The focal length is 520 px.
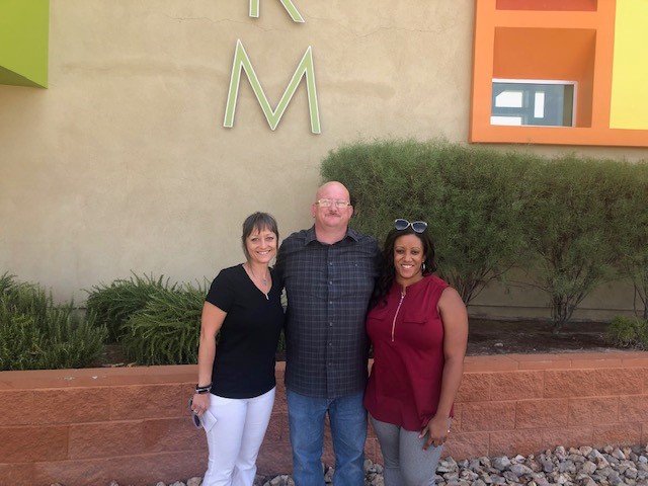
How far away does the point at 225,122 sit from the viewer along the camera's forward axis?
5.87 meters

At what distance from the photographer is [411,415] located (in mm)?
2443

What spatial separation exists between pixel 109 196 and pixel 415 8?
161 inches

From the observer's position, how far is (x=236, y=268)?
260 cm

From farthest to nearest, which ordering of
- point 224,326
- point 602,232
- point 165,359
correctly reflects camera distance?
point 602,232 → point 165,359 → point 224,326

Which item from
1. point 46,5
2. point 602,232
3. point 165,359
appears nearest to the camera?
point 165,359

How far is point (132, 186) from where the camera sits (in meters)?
5.93

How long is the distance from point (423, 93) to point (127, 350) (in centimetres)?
418

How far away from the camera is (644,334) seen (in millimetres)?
4719

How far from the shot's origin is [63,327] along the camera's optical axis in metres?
4.04

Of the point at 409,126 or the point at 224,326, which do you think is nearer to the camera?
the point at 224,326

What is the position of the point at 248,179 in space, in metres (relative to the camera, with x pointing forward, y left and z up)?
(6.00, 0.86, 0.73)

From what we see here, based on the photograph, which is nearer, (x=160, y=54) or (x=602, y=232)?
(x=602, y=232)

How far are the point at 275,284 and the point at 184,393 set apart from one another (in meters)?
1.21

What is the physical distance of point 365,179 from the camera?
4.68m

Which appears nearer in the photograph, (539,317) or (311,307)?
(311,307)

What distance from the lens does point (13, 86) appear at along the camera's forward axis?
228 inches

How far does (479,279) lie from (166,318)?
2.86 meters

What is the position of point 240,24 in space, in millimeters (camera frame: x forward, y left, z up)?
(5871, 936, 2445)

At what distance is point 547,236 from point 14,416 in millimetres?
4260

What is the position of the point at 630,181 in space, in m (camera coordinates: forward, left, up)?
(4.59, -2.68, 0.54)

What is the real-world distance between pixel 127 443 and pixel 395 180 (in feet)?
9.34

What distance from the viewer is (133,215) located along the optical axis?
19.6 ft
